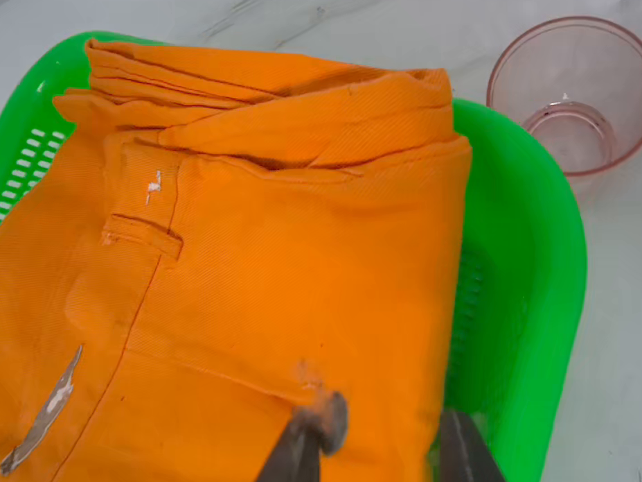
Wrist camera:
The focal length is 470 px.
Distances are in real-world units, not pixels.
As the crow flies, pixel <109, 356> to pixel <119, 354> is 7 millimetres.
Pixel <159, 288> appears at a camera distance of 270 millimetres.
The z-distance from the camera to pixel <456, 146> is 187 millimetres.
Pixel <119, 354> appears at a camera distance of 272 millimetres.
From the viewpoint of this photo, pixel <134, 296> is 276 millimetres away.
Looking through the camera, pixel <303, 447> is about 88 millimetres away.
